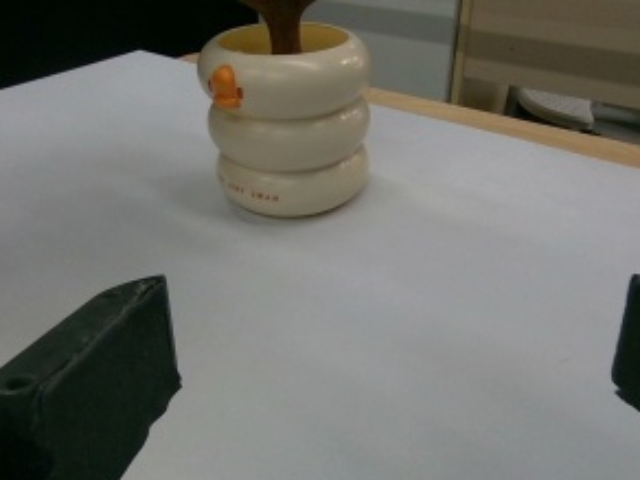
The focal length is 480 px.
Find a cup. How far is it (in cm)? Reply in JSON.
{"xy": [283, 117], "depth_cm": 26.1}
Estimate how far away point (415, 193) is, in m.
0.332
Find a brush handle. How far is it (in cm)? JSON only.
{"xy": [281, 25], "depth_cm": 27.2}
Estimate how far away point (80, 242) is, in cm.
28.8
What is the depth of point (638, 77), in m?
1.216
